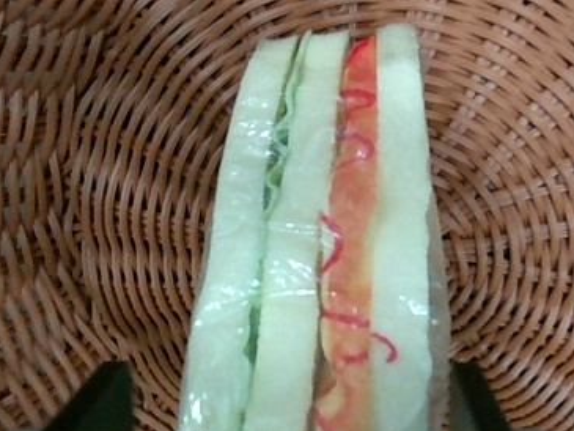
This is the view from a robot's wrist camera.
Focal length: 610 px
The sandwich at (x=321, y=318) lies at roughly 0.129 m from the camera.
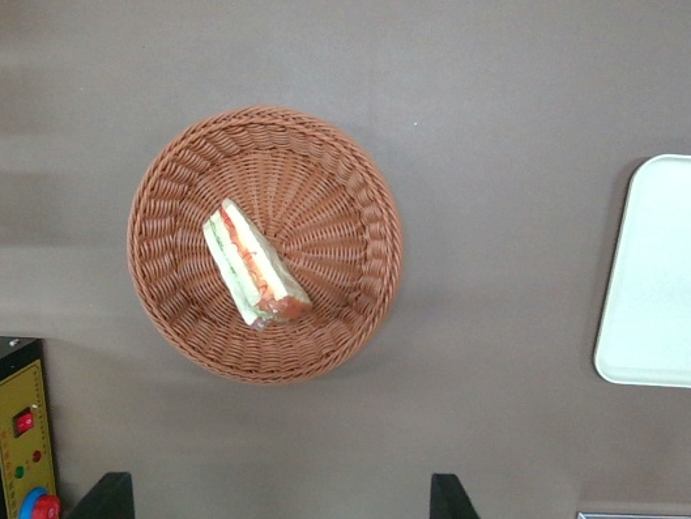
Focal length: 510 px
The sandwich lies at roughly 0.498 m from the camera.
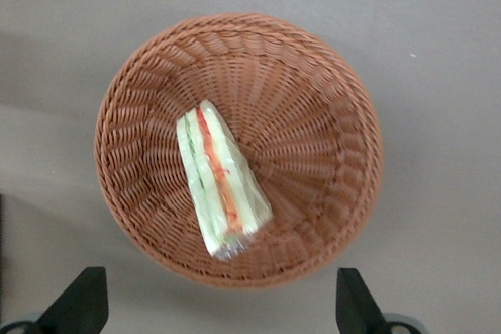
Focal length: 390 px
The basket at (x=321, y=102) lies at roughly 0.423 m from the camera.
